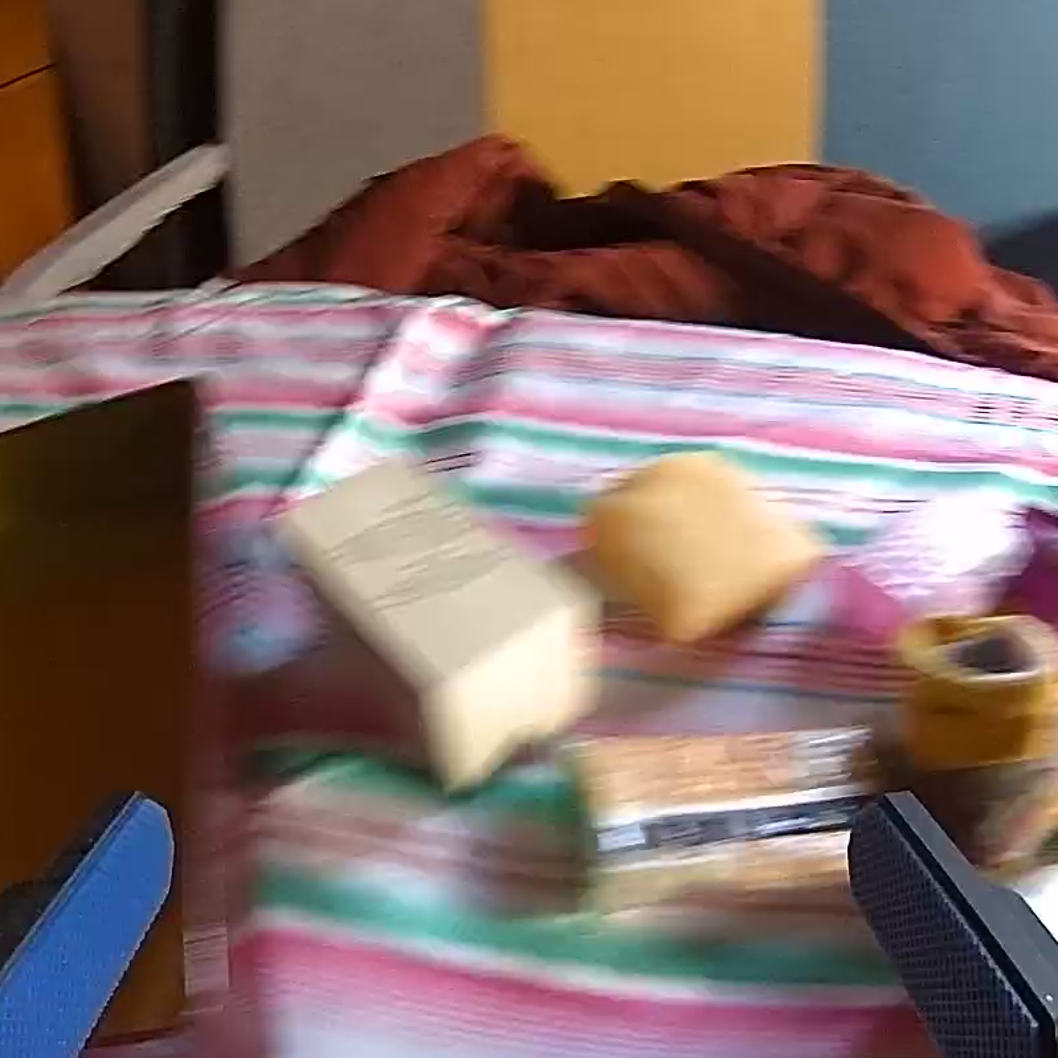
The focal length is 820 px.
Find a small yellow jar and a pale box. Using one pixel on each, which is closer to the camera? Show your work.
Small yellow jar: pixel (983, 691), depth ≈ 19.0 cm
Pale box: pixel (446, 612), depth ≈ 21.9 cm
Compare the depths: 19.0 < 21.9
Answer: small yellow jar
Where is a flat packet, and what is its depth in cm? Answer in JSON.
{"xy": [724, 797], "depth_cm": 20.9}
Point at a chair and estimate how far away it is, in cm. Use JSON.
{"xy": [645, 16], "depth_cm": 75.5}
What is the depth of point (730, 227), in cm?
51.3
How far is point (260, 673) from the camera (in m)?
0.281
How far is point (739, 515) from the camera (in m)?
0.271
